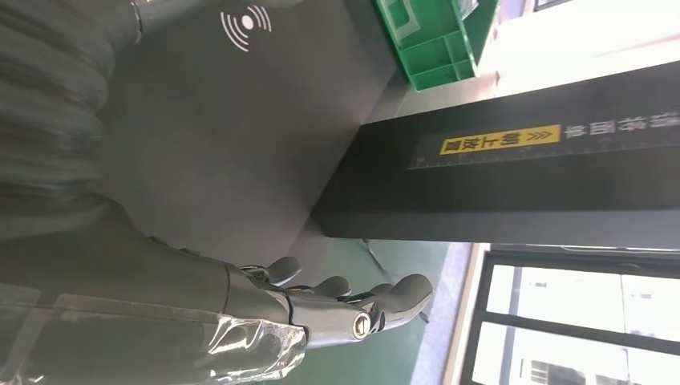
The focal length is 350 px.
Need to know the nearer one: pixel 471,62 or pixel 265,257.
The closer one is pixel 265,257.
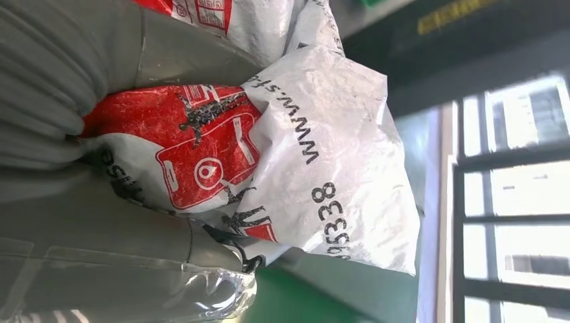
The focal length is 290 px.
Need to know the nearer one: pixel 341,24 or pixel 314,276.
The closer one is pixel 314,276.
